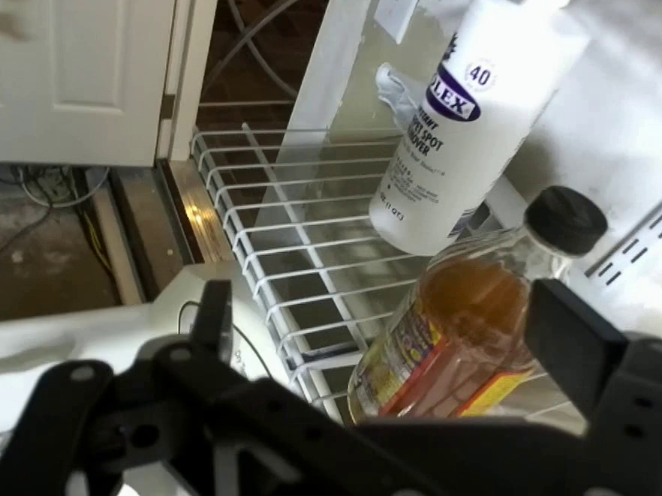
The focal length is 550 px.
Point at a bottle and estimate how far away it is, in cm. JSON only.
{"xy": [518, 43], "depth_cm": 33.6}
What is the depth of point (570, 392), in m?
0.136
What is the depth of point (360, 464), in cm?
7.5
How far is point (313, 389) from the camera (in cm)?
35.4
